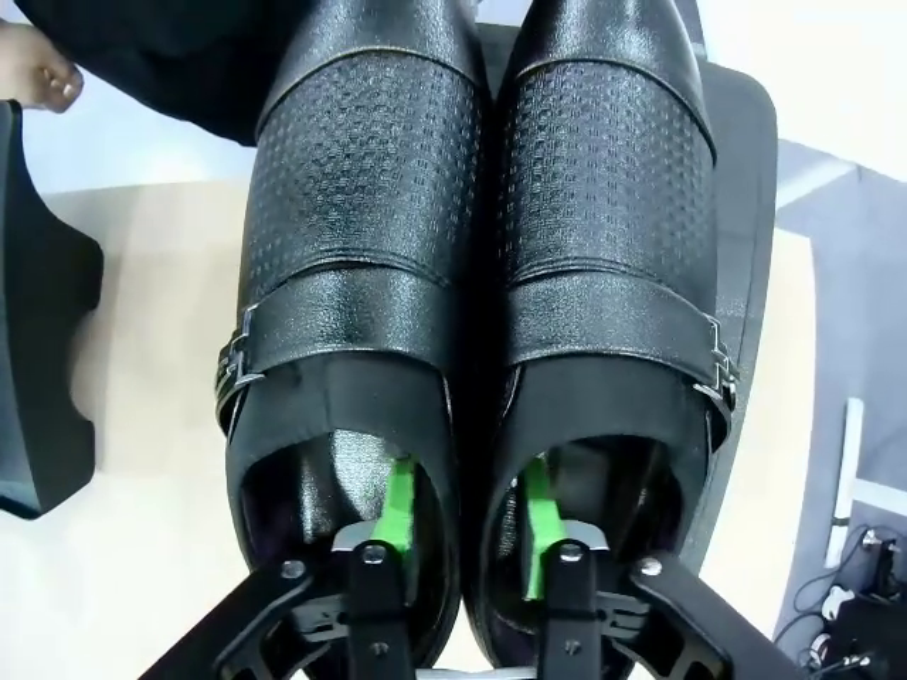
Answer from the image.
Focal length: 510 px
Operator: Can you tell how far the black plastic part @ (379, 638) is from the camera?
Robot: 8.0 cm.
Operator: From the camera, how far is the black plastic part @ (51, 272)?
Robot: 24.4 cm.
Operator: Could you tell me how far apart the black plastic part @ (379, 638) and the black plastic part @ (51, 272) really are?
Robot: 30.3 cm.
